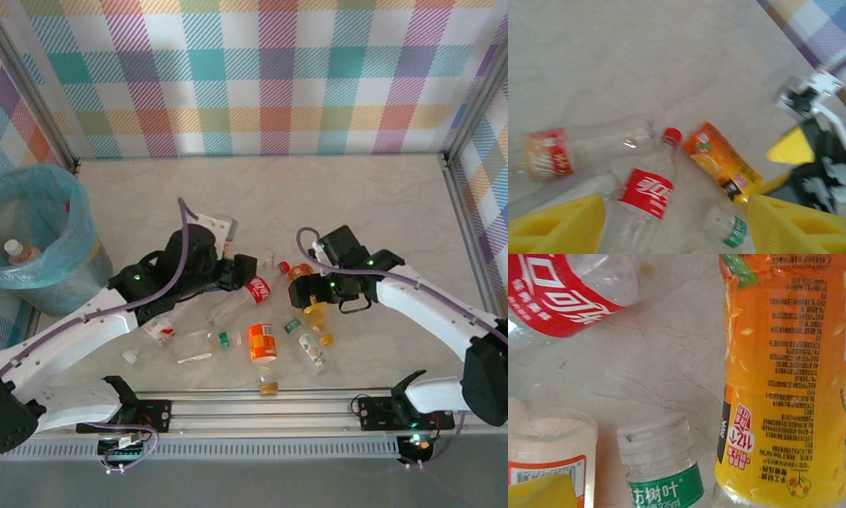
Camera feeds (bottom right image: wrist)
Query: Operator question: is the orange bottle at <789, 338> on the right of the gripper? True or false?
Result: True.
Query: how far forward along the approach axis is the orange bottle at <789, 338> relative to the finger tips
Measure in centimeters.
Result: 4.1 centimeters.
